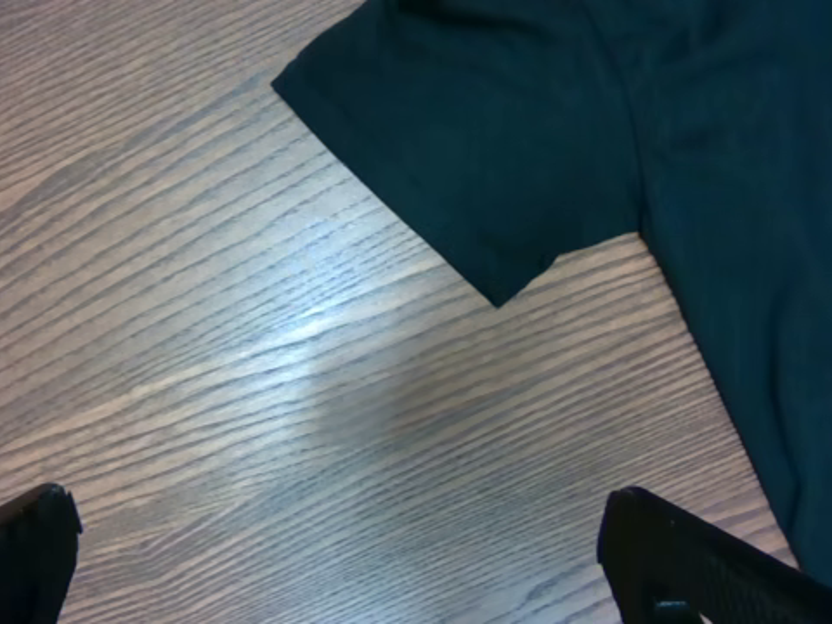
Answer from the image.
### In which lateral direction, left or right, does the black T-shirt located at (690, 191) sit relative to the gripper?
right

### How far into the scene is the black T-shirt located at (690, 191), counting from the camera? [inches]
10.4 in

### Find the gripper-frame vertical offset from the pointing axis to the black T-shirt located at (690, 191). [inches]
up: 0.5 in

